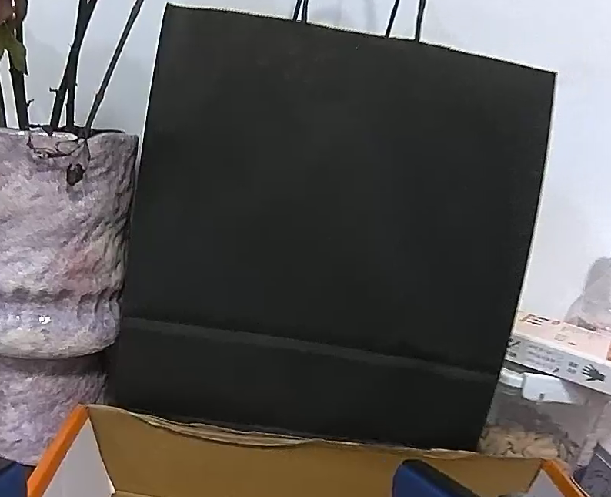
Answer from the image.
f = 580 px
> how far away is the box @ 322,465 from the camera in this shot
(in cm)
I'd estimate 35.2 cm.
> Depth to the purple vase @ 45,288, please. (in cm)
It's roughly 32.6 cm from the lens.
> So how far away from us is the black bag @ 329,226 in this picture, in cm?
The camera is 35.1 cm from the black bag @ 329,226.
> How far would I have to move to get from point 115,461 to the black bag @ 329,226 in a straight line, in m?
0.204 m or so.
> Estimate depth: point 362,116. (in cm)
34.2 cm, roughly.
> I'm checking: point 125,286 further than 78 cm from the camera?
no
